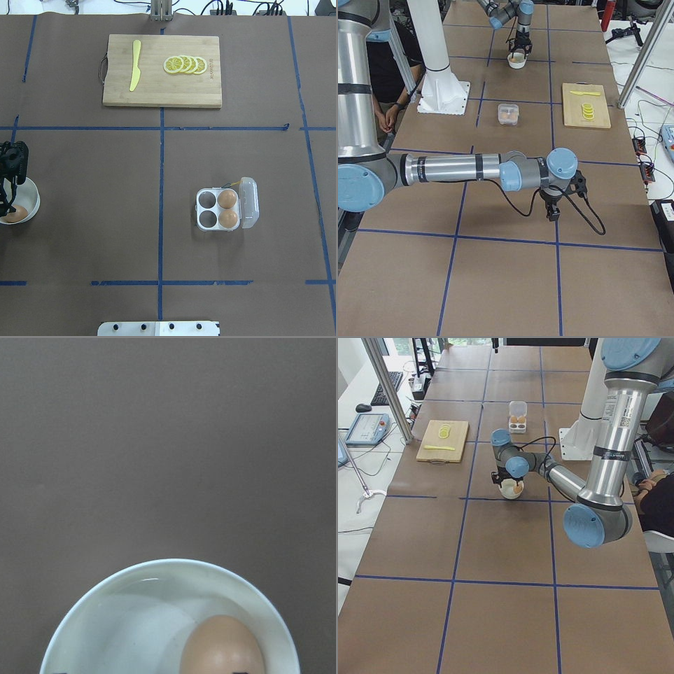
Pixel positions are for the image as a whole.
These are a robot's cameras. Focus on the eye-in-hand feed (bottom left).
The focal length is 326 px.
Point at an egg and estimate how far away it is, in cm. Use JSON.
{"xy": [222, 648], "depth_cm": 15.8}
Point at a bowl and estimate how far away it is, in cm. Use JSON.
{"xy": [127, 618], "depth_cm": 18.2}
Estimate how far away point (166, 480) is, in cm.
19.2
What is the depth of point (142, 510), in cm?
19.0
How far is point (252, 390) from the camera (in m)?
0.199
